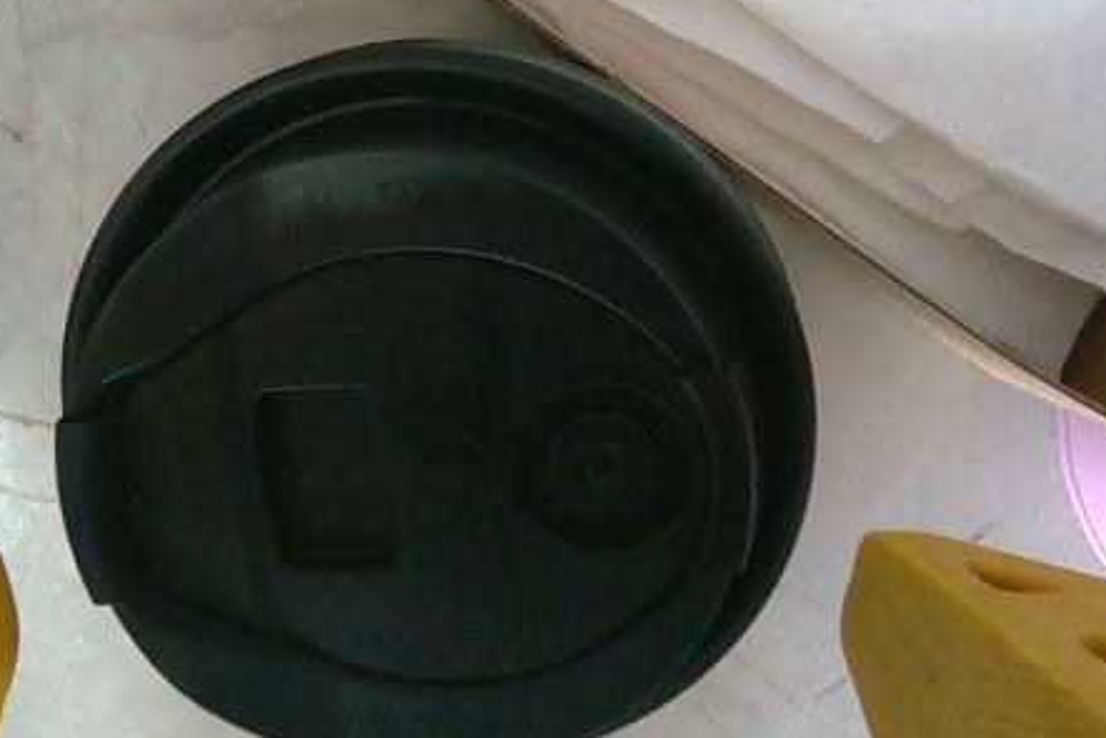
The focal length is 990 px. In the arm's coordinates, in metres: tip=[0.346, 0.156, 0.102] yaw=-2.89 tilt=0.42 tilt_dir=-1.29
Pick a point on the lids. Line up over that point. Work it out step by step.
Lids: pixel (424, 686)
Spot straight below the gripper: (428, 553)
Offset right in the image ≈ -0.001 m
Offset up in the image ≈ -0.016 m
Image right, in the arm's axes = (cos(yaw), sin(yaw)) = (cos(-2.89), sin(-2.89)) = (-0.969, -0.249)
Image up, in the arm's axes = (-sin(yaw), cos(yaw)) = (0.249, -0.969)
Move = offset right × image right + offset up × image up = -0.001 × (-0.969, -0.249) + (-0.016) × (0.249, -0.969) = (-0.003, 0.016) m
Goal = tip + move = (0.346, 0.156) + (-0.003, 0.016) = (0.343, 0.172) m
Distance to move = √((-0.003)² + 0.016²) = 0.016 m
Lined up to begin with (within 0.02 m)? 0.016 < 0.02, so yes
